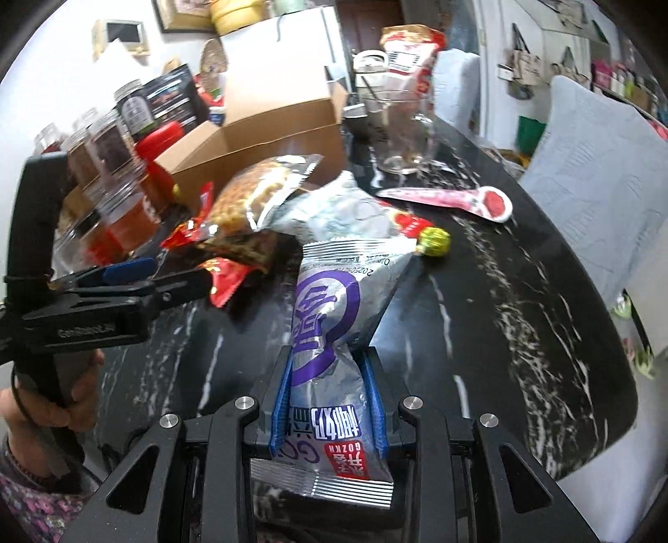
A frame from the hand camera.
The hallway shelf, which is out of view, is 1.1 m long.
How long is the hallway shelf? 1.1 m
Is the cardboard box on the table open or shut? Open
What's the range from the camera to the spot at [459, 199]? Roughly 0.247 m.
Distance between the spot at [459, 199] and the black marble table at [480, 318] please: Roughly 0.147 m.
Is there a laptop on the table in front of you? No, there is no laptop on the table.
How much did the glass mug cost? Can't tell from the photo.
